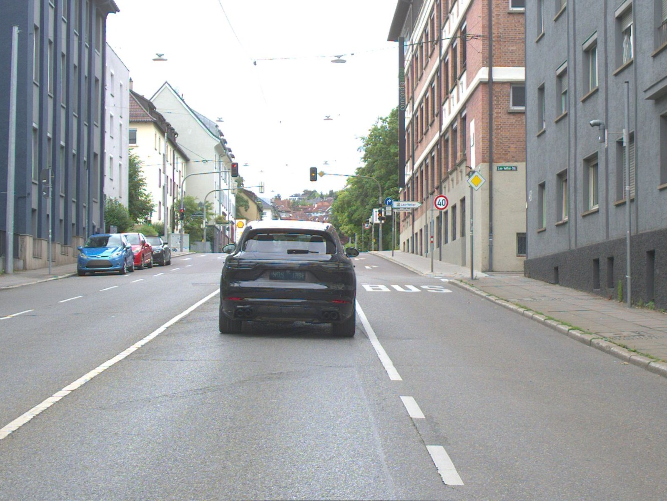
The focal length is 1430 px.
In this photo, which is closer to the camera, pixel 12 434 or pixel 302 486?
pixel 302 486

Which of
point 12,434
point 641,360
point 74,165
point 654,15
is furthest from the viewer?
point 74,165

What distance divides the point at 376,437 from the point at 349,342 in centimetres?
940

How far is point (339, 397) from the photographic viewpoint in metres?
13.2

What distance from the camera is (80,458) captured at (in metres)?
9.55

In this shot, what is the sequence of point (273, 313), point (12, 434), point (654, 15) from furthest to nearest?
point (654, 15) > point (273, 313) > point (12, 434)

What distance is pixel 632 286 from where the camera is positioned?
93.6ft

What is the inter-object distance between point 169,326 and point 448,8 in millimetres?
54033

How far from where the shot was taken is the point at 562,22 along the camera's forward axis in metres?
37.8

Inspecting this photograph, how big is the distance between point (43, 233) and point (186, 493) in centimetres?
4641

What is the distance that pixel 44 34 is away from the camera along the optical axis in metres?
53.3

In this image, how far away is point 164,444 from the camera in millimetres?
10116

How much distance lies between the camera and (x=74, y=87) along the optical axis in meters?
61.7

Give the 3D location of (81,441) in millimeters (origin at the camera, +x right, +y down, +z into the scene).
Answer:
(-1810, 1360, 10237)

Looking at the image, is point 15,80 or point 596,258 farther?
point 15,80

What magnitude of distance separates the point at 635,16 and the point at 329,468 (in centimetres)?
2188

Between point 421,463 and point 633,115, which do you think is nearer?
point 421,463

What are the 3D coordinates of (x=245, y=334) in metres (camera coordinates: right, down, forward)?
(-1.25, 1.18, 20.17)

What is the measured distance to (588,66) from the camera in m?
34.1

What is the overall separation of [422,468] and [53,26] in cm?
4892

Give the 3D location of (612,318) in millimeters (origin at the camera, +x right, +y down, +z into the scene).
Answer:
(4802, 1167, 24611)

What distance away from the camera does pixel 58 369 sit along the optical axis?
15.5 meters

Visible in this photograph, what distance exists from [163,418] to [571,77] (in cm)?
2692
